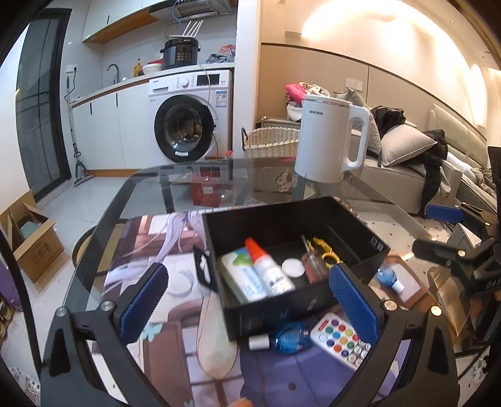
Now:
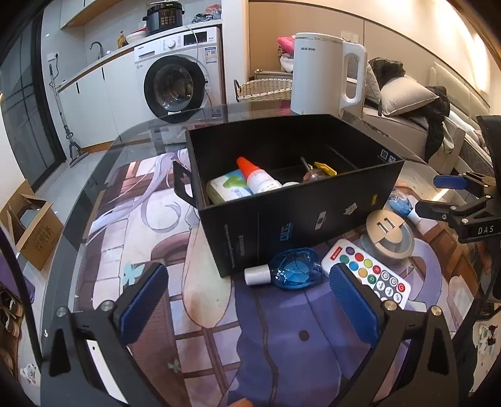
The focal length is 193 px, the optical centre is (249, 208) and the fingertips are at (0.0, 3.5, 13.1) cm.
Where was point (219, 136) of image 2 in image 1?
[232, 220]
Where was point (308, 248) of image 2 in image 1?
[301, 321]
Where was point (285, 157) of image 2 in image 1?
[287, 234]
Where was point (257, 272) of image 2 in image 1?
[259, 340]
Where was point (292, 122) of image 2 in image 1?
[296, 207]
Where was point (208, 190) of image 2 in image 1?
[219, 266]
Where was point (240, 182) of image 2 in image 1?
[247, 261]
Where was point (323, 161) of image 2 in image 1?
[321, 237]
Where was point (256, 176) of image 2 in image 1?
[262, 262]
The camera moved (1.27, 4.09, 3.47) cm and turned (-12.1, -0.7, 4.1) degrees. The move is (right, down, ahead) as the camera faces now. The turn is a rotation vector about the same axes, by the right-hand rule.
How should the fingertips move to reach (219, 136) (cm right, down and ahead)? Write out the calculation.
Match in image 1: (232, 220)
Lens distortion: too large to triangulate
Depth ≈ 18.5 cm
Right of the camera ≈ -3.0 cm
Down from the camera ≈ -7.3 cm
Offset = (right, down, depth) − fingertips = (-3.0, -7.3, 18.5) − (0.0, 3.5, 13.1) = (-3.0, -10.8, 5.4) cm
Between the fingers? no
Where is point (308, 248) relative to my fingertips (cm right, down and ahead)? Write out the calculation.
Match in image 1: (301, 321)
Lens distortion: too large to triangulate
Depth ≈ 14.4 cm
Right of the camera ≈ 4.6 cm
Down from the camera ≈ 3.1 cm
Offset = (right, down, depth) − fingertips = (4.6, 3.1, 14.4) − (0.0, 3.5, 13.1) = (4.6, -0.4, 1.3) cm
Between the fingers? maybe
